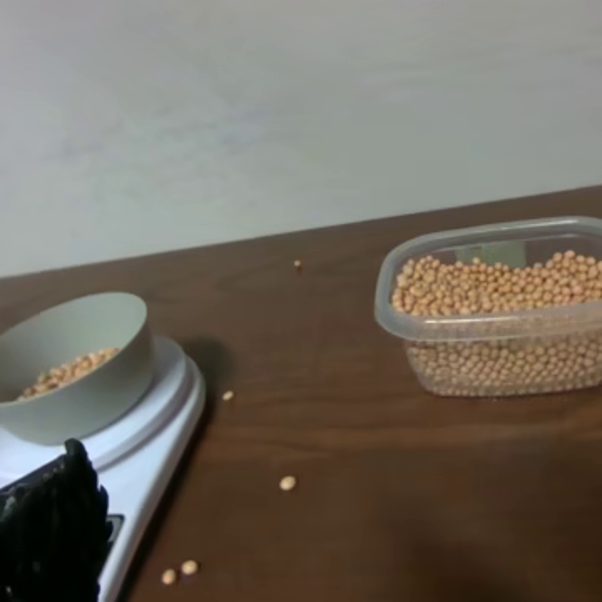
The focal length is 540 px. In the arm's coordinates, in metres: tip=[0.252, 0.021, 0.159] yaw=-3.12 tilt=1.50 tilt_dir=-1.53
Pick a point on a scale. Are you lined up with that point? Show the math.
Scale: at (136, 448)
Spot straight below the gripper: below the image
Gap right in the image: about -0.169 m
Gap up in the image: about 0.181 m
Image right, in the arm's axes = (cos(yaw), sin(yaw)) = (cos(-3.12), sin(-3.12)) = (-1.000, -0.022)
Image up, in the arm's axes = (-sin(yaw), cos(yaw)) = (0.022, -1.000)
Move = gap right * image right + gap up * image up = -0.169 * (-1.000, -0.022) + 0.181 * (0.022, -1.000) = (0.173, -0.177) m
Target = tip + move = (0.252, 0.021) + (0.173, -0.177) = (0.425, -0.156) m
Length of the move = sqrt(0.173^2 + (-0.177)^2) = 0.248 m
Lined up (within 0.02 m)? 0.248 >= 0.02, so no
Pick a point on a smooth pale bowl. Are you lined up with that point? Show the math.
Smooth pale bowl: at (96, 323)
Spot straight below the gripper: below the image
Gap right in the image: about -0.216 m
Gap up in the image: about 0.271 m
Image right, in the arm's axes = (cos(yaw), sin(yaw)) = (cos(-3.12), sin(-3.12)) = (-1.000, -0.022)
Image up, in the arm's axes = (-sin(yaw), cos(yaw)) = (0.022, -1.000)
Move = gap right * image right + gap up * image up = -0.216 * (-1.000, -0.022) + 0.271 * (0.022, -1.000) = (0.222, -0.266) m
Target = tip + move = (0.252, 0.021) + (0.222, -0.266) = (0.474, -0.245) m
Length of the move = sqrt(0.222^2 + (-0.266)^2) = 0.346 m
Lined up (within 0.02 m)? 0.346 >= 0.02, so no
